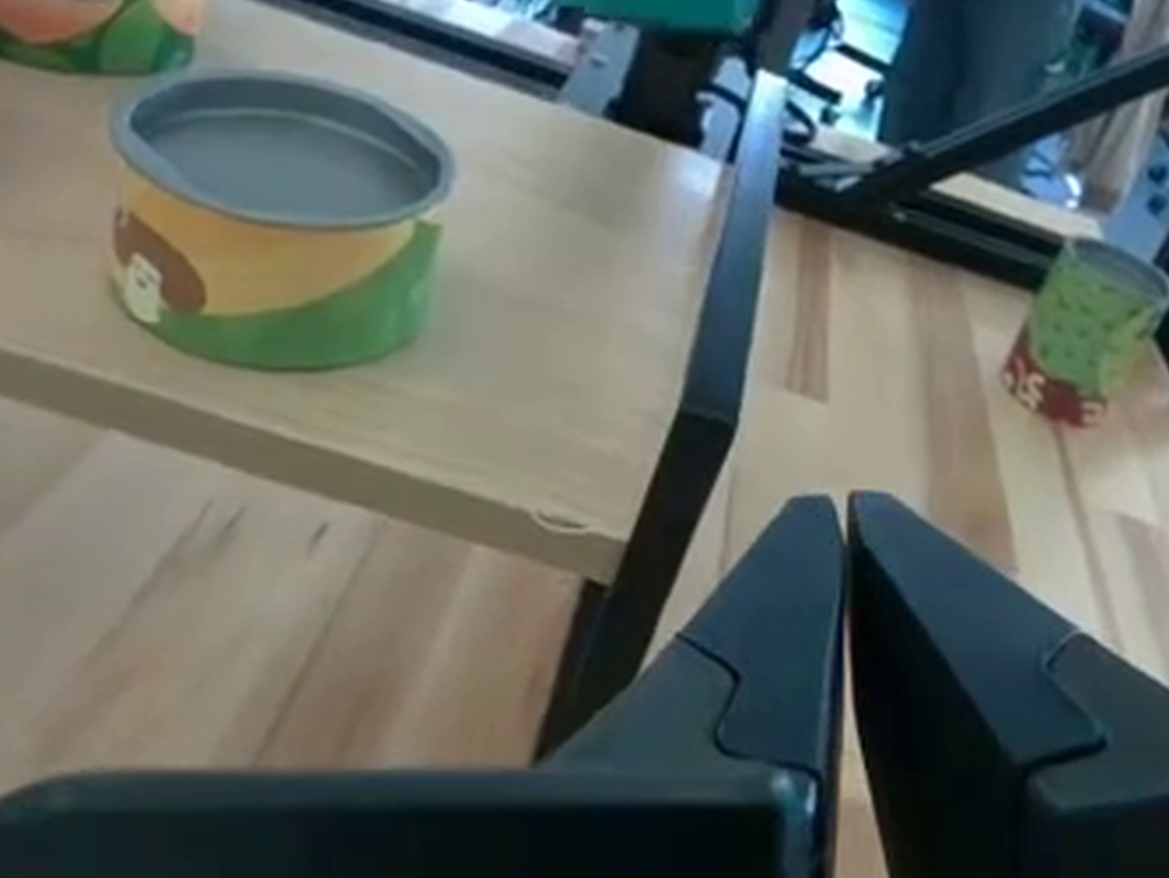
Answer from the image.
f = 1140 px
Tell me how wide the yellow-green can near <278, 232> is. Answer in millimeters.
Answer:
Around 58 millimeters.
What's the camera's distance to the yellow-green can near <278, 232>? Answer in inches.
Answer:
Around 8.0 inches.
